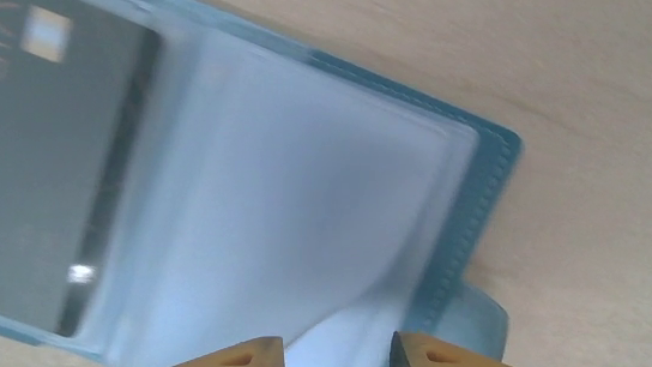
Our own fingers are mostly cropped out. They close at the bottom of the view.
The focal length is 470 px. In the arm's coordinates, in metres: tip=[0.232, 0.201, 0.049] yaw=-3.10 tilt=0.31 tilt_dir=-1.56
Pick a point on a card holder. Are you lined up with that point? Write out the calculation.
Card holder: pixel (299, 198)
Spot straight below the gripper: (340, 294)
Error right in the image ~ -0.011 m
Error up in the image ~ 0.026 m
Image right, in the arm's axes = (cos(yaw), sin(yaw)) = (cos(-3.10), sin(-3.10)) = (-0.999, -0.042)
Image up, in the arm's axes = (-sin(yaw), cos(yaw)) = (0.042, -0.999)
Move = error right * image right + error up * image up = -0.011 * (-0.999, -0.042) + 0.026 * (0.042, -0.999) = (0.012, -0.026) m
New position = tip + move = (0.232, 0.201) + (0.012, -0.026) = (0.244, 0.175) m
Distance to move = sqrt(0.012**2 + (-0.026)**2) = 0.029 m
Lined up (within 0.02 m)? 0.029 >= 0.02, so no
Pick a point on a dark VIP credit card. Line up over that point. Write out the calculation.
Dark VIP credit card: pixel (54, 70)
Spot straight below the gripper: (340, 294)
Error right in the image ~ -0.071 m
Error up in the image ~ 0.058 m
Image right, in the arm's axes = (cos(yaw), sin(yaw)) = (cos(-3.10), sin(-3.10)) = (-0.999, -0.042)
Image up, in the arm's axes = (-sin(yaw), cos(yaw)) = (0.042, -0.999)
Move = error right * image right + error up * image up = -0.071 * (-0.999, -0.042) + 0.058 * (0.042, -0.999) = (0.073, -0.055) m
New position = tip + move = (0.232, 0.201) + (0.073, -0.055) = (0.305, 0.146) m
Distance to move = sqrt(0.073**2 + (-0.055)**2) = 0.091 m
Lined up already (within 0.02 m)? 0.091 >= 0.02, so no
